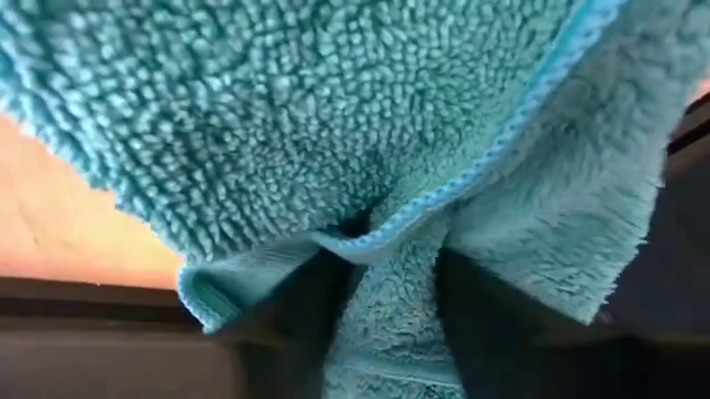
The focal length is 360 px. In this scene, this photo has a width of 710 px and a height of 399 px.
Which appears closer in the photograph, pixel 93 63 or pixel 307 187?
pixel 93 63

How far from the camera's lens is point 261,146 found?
7.0 centimetres

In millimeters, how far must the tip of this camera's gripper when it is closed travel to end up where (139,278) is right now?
96

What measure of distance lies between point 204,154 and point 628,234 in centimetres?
10.0

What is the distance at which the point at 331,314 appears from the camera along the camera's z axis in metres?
0.086

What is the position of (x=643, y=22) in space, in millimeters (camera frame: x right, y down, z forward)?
(52, -32, 64)

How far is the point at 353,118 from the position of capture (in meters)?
0.071

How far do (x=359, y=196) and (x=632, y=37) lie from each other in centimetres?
6.1

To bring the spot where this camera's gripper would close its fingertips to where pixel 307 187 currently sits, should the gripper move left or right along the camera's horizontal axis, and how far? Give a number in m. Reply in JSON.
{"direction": "left", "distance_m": 0.021}

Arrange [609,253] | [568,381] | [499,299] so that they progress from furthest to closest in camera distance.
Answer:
1. [609,253]
2. [499,299]
3. [568,381]

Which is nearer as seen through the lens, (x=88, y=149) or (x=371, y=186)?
(x=88, y=149)

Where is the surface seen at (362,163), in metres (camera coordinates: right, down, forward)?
(0.001, -0.009, 0.079)

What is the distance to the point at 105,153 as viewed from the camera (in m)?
0.059

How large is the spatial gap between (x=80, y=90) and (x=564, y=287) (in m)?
0.116

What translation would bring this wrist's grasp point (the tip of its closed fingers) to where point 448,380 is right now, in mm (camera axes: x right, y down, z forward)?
(18, 36, 1)

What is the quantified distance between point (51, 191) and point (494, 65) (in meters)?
0.110

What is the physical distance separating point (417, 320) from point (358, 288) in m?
0.021

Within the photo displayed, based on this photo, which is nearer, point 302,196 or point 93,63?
point 93,63

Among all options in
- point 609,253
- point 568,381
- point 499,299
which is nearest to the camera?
point 568,381

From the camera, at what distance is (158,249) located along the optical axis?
119mm

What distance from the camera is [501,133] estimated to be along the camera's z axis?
71 millimetres

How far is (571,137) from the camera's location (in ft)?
0.257

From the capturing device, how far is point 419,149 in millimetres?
79

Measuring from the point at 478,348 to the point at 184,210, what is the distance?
6.7 cm

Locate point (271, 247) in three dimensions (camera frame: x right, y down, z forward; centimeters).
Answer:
(-2.2, 1.2, 9.3)

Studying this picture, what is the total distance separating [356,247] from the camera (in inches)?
3.29

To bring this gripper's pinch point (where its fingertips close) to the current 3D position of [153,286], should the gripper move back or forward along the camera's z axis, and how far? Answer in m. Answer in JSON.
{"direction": "forward", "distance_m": 0.031}
